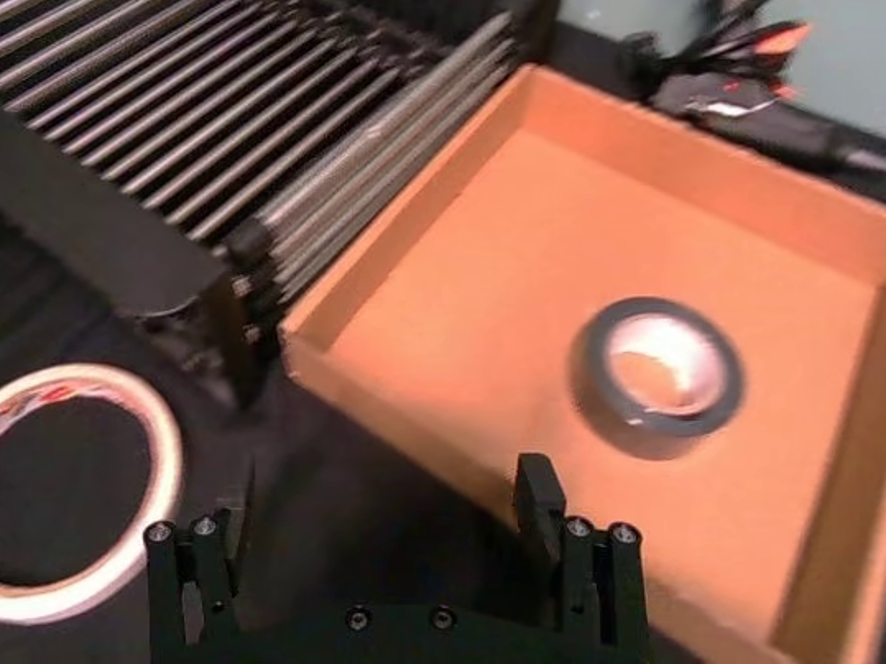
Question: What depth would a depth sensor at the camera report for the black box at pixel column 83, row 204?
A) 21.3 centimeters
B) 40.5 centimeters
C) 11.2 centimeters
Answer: A)

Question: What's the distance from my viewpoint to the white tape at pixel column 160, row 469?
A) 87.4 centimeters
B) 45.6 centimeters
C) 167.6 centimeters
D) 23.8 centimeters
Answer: D)

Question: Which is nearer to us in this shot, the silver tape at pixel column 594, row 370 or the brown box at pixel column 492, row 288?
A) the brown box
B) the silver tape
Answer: B)

